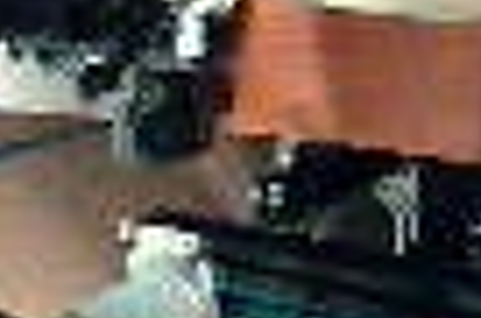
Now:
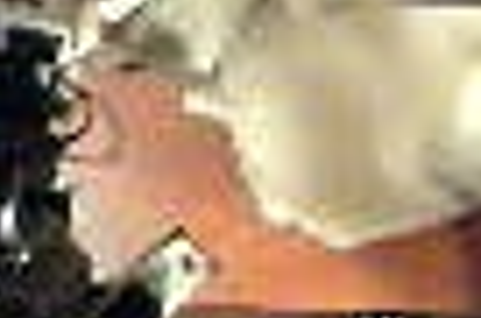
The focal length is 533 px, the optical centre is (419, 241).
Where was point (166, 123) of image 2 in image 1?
out of view
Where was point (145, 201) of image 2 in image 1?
hidden
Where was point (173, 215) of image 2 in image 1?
hidden
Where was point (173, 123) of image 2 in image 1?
out of view
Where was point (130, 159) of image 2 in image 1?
out of view
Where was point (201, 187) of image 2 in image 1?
out of view
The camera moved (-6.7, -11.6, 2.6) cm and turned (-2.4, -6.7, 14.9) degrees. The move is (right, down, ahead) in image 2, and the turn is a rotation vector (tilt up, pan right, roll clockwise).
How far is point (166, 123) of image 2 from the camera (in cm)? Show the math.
Match in image 1: out of view, so can't triangulate
Depth: about 35.2 cm
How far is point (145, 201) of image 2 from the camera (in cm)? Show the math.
Match in image 1: hidden, so can't triangulate
Depth: about 40.7 cm
